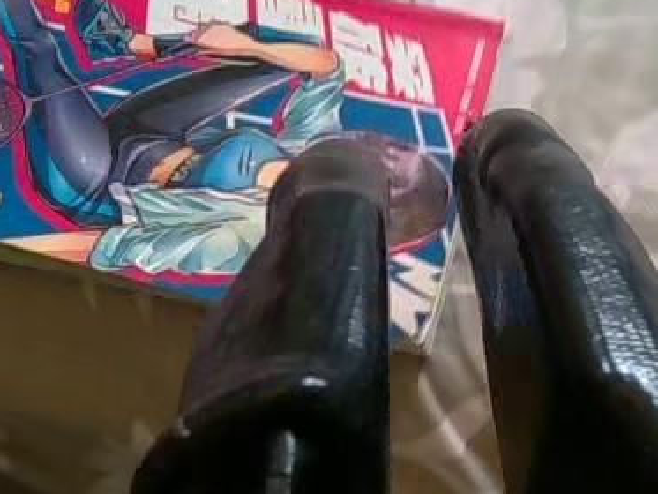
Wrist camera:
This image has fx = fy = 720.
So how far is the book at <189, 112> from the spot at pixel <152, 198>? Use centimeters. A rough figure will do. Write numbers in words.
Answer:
Four centimetres.
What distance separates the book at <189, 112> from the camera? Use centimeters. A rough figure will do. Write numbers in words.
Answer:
Twenty-eight centimetres.
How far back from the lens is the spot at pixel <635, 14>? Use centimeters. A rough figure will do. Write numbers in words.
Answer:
Thirty centimetres.
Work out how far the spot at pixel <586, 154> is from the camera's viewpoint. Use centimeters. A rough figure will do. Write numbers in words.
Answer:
Twenty-seven centimetres.
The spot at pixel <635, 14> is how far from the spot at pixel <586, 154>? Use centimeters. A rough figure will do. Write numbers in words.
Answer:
Eight centimetres.
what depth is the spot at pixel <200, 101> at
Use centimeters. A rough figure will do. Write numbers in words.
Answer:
Twenty-eight centimetres.
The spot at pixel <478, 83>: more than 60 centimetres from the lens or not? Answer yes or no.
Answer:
No.
